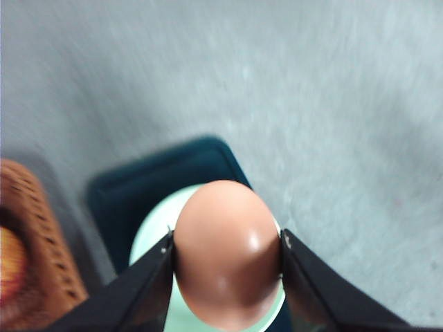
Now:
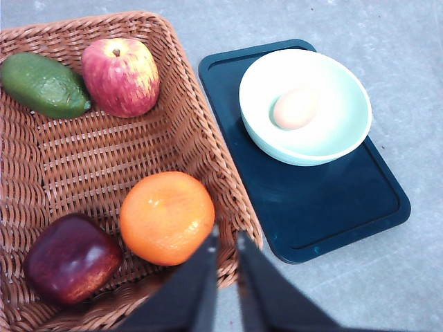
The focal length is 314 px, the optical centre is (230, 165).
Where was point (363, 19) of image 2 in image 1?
[282, 89]
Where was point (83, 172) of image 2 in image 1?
out of view
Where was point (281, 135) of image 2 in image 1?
hidden
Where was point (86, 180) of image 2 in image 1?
out of view
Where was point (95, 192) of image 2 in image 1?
out of view
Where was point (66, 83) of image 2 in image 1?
out of view
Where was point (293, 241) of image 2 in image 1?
out of view
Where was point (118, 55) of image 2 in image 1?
out of view
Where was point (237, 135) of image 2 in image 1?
hidden
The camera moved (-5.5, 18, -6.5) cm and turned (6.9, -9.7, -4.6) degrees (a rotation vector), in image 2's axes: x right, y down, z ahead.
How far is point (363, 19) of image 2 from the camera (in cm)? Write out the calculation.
Match in image 1: (282, 89)
Lens distortion: small
Corrected for the turn = (282, 89) rotated by (-6.9, 9.7, 4.6) degrees = (342, 132)
Shift in y = 132 - 19 = 113 px
Pixels from centre = 132 - 165 = -33 px
Depth = (focal length × move down - pixels from centre × move ahead) / shift = (314 × 18 - (-33) × (-6.5)) / 113 = (5652 - 214.5) / 113 = 5437.5 / 113 = 48.1 cm
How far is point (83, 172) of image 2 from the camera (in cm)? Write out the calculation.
Match in image 1: out of view, so can't triangulate
Estimated depth ≈ 30.9 cm
